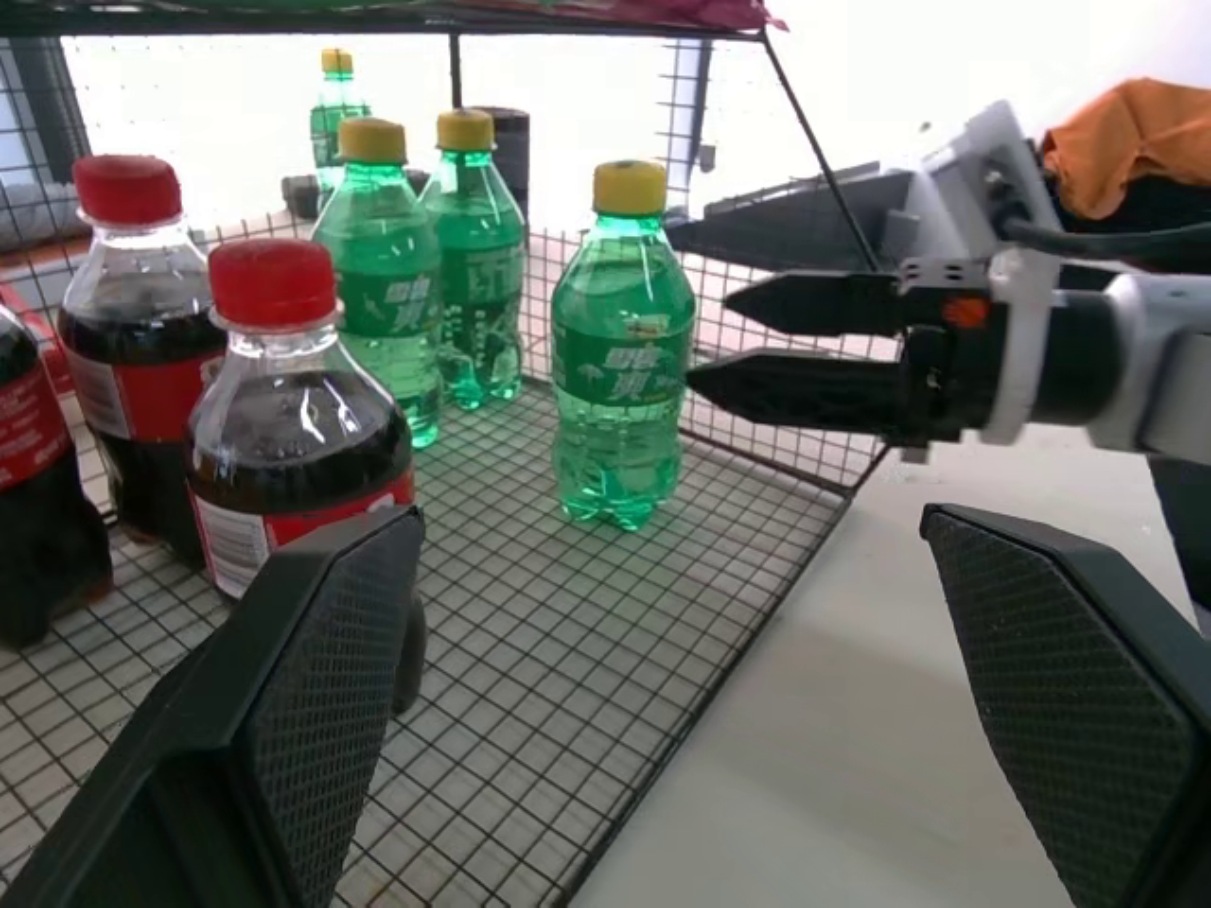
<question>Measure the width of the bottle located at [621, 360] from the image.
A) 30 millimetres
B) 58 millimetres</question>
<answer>B)</answer>
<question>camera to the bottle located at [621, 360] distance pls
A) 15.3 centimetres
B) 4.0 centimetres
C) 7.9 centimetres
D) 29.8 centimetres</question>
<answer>D)</answer>
